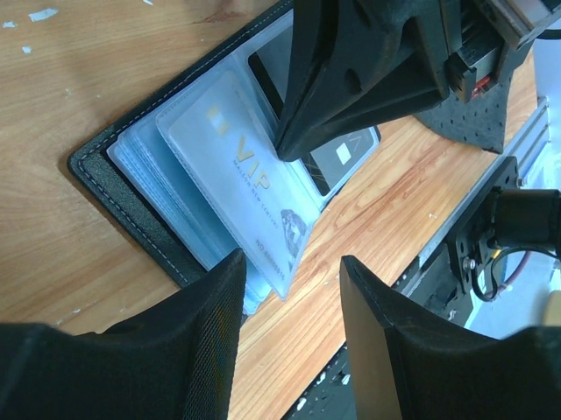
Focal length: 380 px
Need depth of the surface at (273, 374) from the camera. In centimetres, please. roughly 20.2 cm
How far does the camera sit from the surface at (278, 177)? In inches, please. roughly 7.3 in
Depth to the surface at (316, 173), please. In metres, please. roughly 0.208 m
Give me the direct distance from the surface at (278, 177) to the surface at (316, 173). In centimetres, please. roughly 3.0 cm
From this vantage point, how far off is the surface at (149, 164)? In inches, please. roughly 5.6 in
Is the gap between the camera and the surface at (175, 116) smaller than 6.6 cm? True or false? false
